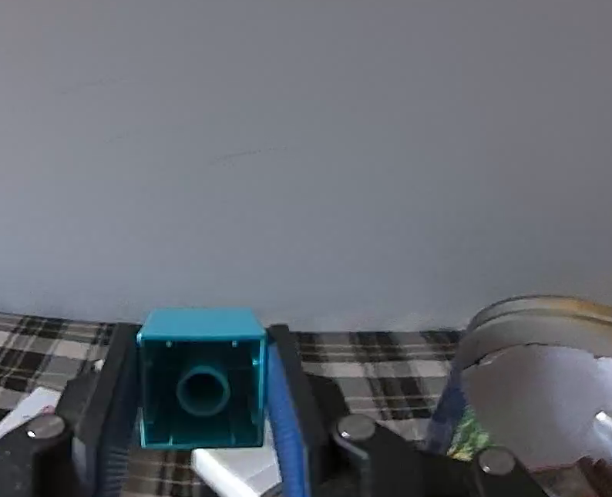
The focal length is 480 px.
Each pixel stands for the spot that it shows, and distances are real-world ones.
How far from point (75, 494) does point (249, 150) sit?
0.299m

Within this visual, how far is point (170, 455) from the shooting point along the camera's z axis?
0.788 ft

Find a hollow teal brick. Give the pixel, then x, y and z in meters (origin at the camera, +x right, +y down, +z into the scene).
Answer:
[200, 380], at (-0.027, 0.035, 0.119)

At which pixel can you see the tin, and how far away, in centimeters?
(563,318), 35.4 centimeters

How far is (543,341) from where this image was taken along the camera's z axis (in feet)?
1.186

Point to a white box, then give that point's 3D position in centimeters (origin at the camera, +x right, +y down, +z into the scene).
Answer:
(247,476), at (-2.4, 11.2, 21.2)

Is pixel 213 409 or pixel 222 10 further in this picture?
pixel 222 10

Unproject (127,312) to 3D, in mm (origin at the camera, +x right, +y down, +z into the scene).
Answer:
(-144, 54, 365)

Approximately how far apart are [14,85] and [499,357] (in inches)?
16.93

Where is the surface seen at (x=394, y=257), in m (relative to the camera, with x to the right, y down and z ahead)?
(0.074, 0.008, 0.390)

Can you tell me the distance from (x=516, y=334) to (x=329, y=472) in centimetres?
32.3

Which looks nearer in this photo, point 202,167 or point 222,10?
point 222,10

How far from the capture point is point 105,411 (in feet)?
0.261

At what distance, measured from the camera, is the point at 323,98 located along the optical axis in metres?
0.335

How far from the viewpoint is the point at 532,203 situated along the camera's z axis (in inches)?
15.76

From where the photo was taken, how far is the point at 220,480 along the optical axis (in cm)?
21.5

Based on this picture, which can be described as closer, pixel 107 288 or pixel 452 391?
pixel 452 391

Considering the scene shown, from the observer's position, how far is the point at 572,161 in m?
0.395

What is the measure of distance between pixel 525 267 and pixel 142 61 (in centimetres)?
38.2

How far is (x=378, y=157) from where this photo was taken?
358 millimetres
